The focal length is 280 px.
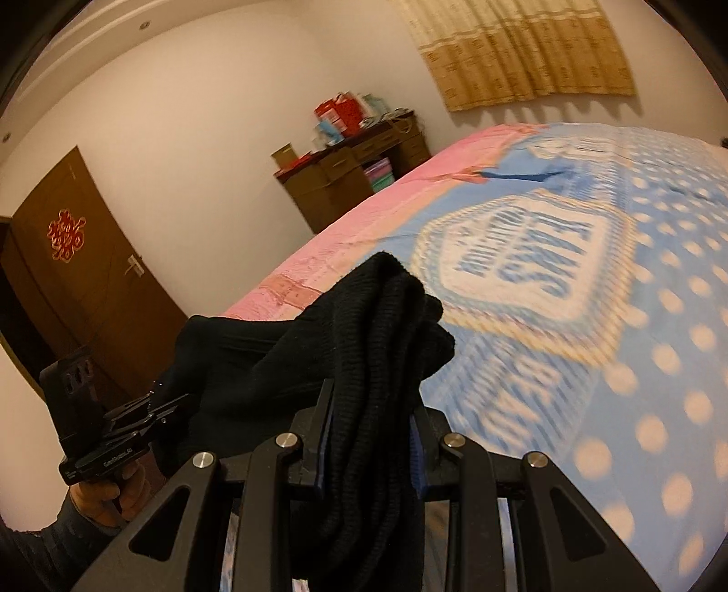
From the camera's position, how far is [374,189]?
1.932 meters

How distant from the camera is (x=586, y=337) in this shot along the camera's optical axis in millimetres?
195

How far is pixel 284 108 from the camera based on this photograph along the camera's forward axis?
1807mm

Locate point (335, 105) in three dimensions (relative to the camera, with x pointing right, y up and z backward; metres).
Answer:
(-0.254, 1.730, -1.844)

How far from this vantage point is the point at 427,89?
1.676 m

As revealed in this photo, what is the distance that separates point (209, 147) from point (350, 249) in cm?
196.0

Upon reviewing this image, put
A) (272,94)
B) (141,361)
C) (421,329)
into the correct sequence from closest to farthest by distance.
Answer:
(421,329) → (141,361) → (272,94)

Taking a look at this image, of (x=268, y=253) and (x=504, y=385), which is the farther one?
(x=268, y=253)

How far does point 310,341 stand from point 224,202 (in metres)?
2.131

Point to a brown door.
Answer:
(91, 291)

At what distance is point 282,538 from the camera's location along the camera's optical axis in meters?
0.044

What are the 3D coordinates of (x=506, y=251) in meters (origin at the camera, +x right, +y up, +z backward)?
(0.185, 0.082, -0.329)

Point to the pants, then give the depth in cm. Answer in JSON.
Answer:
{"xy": [377, 328], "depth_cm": 10.1}

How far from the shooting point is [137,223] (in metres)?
1.432

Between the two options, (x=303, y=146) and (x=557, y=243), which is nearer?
(x=557, y=243)

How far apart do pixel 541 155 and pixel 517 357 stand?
2.030ft

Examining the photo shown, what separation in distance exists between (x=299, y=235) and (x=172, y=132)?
1.415 m

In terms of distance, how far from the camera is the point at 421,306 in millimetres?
109

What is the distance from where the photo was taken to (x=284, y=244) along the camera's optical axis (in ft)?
7.038
